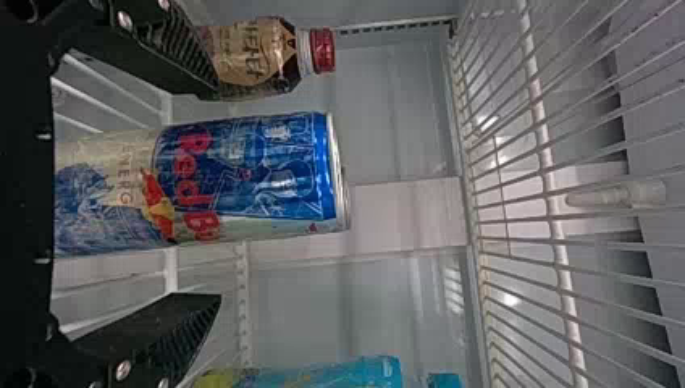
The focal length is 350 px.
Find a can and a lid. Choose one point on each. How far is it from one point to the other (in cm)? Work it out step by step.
Can: at (235, 180), depth ≈ 13.0 cm
Lid: at (322, 39), depth ≈ 30.2 cm
Offset in the image plane ≈ 12.9 cm
Depth offset = 30.2 - 13.0 = 17.2 cm
Distance = √(offset in the image plane² + depth offset²) = √(12.9² + 17.2²) = 21.5 cm
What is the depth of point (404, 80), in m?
0.457
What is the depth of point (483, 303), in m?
0.399
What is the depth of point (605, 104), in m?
0.430
